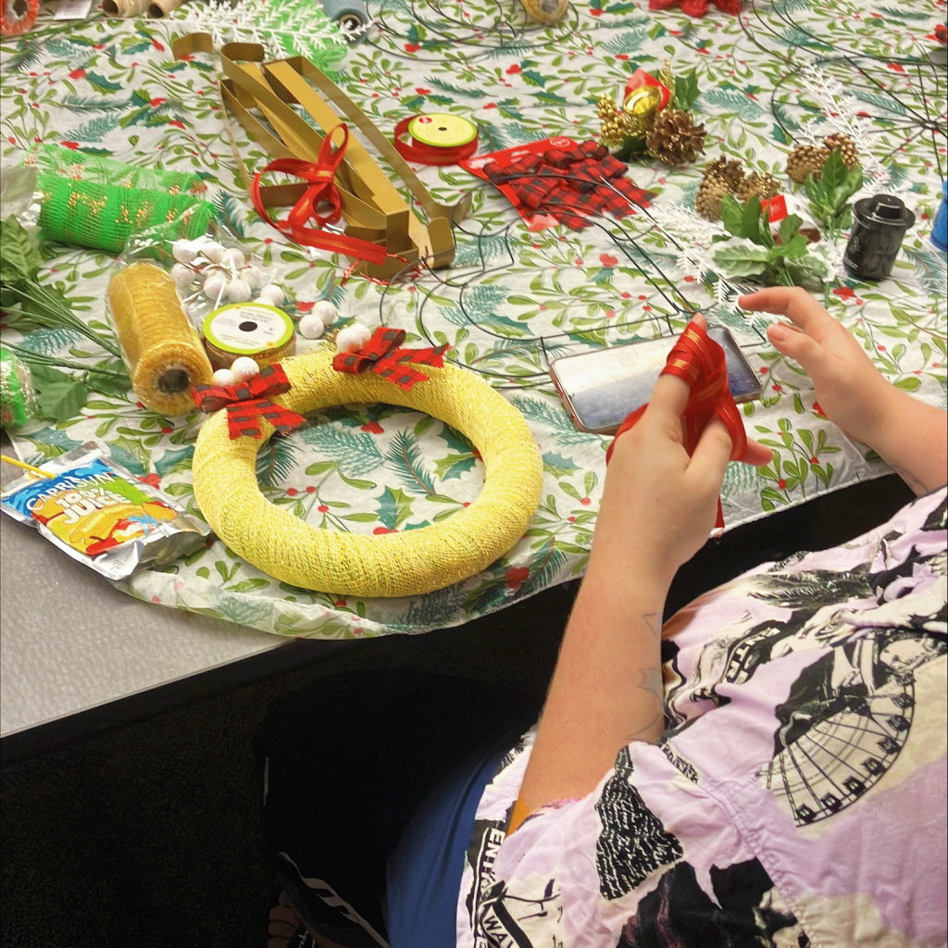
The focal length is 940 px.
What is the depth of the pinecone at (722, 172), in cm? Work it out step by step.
Endpoints: (707, 164), (740, 183)
Real size ~ 5.5 cm
Size in the image = sqrt((740 - 707)**2 + (183 - 164)**2) = 38 px
Distance from the camera = focal length * real size / size in the image = 940 * 5.5 / 38 = 136.1 cm
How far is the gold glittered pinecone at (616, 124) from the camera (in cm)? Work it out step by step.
Endpoints: (609, 96), (610, 147)
Real size ~ 7.9 cm
Size in the image = sqrt((610 - 609)**2 + (147 - 96)**2) = 51 px
Distance from the camera = focal length * real size / size in the image = 940 * 7.9 / 51 = 145.6 cm
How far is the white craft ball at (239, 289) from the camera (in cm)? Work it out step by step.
Endpoints: (223, 293), (252, 293)
Real size ~ 3.4 cm
Size in the image = 252 - 223 = 29 px
Distance from the camera = focal length * real size / size in the image = 940 * 3.4 / 29 = 110.2 cm
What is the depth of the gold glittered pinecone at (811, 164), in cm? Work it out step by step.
Endpoints: (787, 157), (828, 157)
Real size ~ 6.2 cm
Size in the image = 828 - 787 = 41 px
Distance from the camera = focal length * real size / size in the image = 940 * 6.2 / 41 = 142.1 cm
